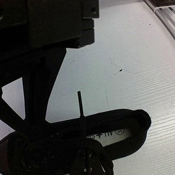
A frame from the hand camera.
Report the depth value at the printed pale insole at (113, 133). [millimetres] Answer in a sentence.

Measured from the camera, the printed pale insole at (113, 133) is 156 mm away.

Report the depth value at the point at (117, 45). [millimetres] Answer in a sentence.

Measured from the camera, the point at (117, 45) is 258 mm away.

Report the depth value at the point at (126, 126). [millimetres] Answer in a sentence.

Measured from the camera, the point at (126, 126) is 154 mm away.

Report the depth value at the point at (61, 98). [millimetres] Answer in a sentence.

Measured from the camera, the point at (61, 98) is 237 mm away.

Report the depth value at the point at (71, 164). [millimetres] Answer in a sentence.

Measured from the camera, the point at (71, 164) is 137 mm away.

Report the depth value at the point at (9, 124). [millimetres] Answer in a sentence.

Measured from the camera, the point at (9, 124) is 76 mm away.

